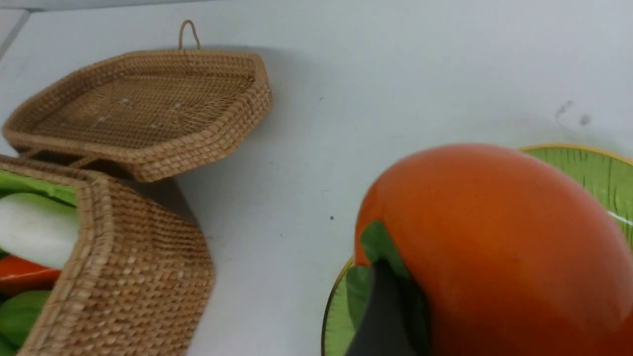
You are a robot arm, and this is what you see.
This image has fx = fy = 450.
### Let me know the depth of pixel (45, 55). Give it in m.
Approximately 0.755 m.

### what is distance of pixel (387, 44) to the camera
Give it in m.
Approximately 0.447 m.

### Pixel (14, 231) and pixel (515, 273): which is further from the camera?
Pixel (14, 231).

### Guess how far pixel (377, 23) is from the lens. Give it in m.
Approximately 0.465 m.

